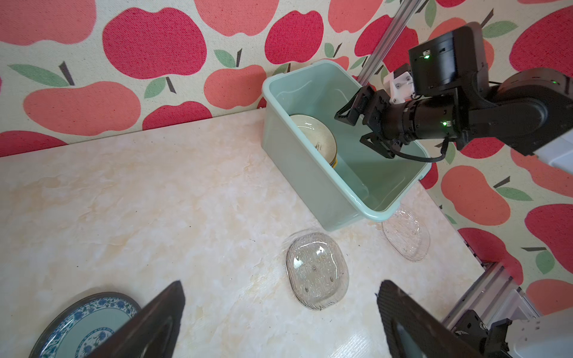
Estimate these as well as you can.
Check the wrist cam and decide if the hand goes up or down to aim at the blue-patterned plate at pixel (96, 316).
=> Camera frame says down.
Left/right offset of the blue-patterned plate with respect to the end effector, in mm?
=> It's 315 mm left.
